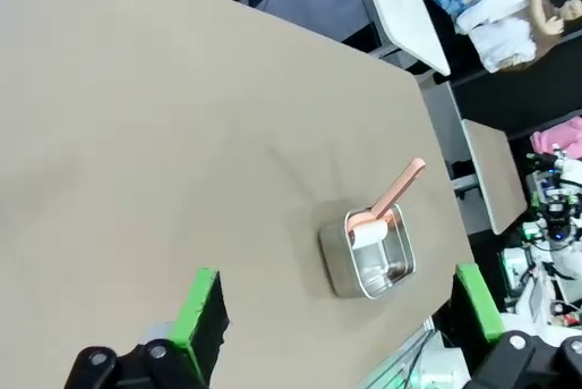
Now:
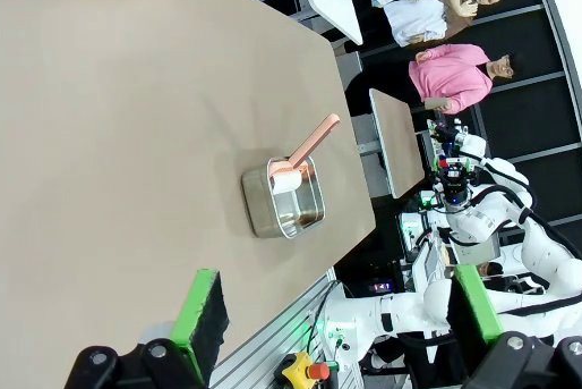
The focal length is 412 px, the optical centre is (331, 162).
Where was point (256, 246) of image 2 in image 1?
[337, 307]
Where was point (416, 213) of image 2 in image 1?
[519, 248]
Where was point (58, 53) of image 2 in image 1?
[97, 115]
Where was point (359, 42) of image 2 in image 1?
[446, 73]
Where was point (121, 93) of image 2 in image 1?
[174, 152]
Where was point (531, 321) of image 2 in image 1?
out of view
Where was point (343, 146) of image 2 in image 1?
[434, 187]
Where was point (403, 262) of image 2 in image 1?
[507, 299]
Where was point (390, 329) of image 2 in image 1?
hidden
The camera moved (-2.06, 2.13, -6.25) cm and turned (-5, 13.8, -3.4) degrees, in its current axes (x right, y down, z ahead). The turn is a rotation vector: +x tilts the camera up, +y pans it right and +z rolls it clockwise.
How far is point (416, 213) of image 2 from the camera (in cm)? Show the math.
Same point in image 1: (519, 248)
Lens distortion: too large to triangulate
Estimated depth ≈ 217.3 cm
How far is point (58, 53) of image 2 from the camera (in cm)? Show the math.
Same point in image 1: (97, 115)
Lens distortion: too large to triangulate
Estimated depth ≈ 34.7 cm
